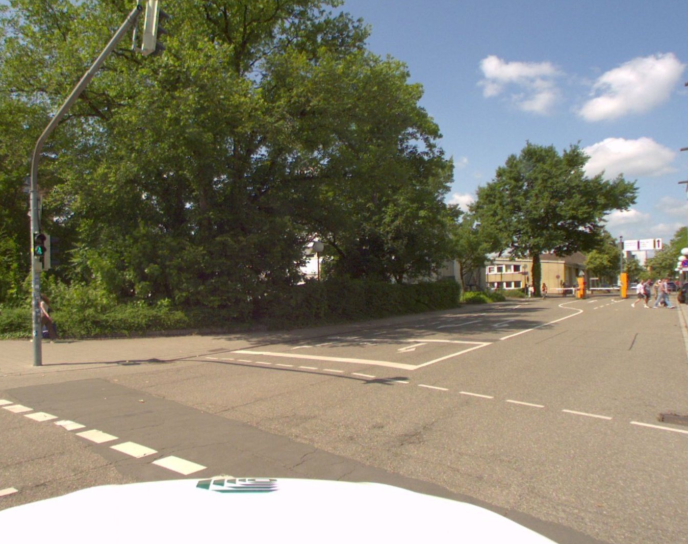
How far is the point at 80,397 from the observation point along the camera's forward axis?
6.61 metres

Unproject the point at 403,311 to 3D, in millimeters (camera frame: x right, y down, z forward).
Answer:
(3197, 2316, 30816)

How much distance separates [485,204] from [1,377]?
62.7m

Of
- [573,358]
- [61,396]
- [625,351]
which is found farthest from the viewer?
[625,351]

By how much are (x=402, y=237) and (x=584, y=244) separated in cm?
4232

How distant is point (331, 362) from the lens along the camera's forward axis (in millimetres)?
10783

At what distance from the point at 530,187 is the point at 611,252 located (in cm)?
3185

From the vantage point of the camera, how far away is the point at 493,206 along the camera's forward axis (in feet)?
216

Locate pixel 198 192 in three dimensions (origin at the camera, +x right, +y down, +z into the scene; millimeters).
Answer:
(-6014, -3253, 19607)

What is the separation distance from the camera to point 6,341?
14400 mm

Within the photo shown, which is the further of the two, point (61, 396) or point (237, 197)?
point (237, 197)

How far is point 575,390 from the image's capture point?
8506 mm

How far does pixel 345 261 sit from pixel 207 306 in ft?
47.1

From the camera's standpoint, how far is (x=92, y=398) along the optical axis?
269 inches

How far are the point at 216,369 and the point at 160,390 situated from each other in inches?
93.3

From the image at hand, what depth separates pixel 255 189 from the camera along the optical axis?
21008 millimetres

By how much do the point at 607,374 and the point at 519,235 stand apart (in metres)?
55.9

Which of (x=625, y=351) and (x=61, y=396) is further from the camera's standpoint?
(x=625, y=351)

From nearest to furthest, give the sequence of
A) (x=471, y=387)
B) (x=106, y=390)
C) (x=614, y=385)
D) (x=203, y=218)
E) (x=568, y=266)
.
(x=106, y=390)
(x=471, y=387)
(x=614, y=385)
(x=203, y=218)
(x=568, y=266)

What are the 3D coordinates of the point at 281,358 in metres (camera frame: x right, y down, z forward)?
(-1.54, 2.01, 11.55)

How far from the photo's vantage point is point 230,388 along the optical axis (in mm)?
7741

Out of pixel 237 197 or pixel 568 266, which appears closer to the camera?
pixel 237 197

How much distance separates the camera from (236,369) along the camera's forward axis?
9908 mm
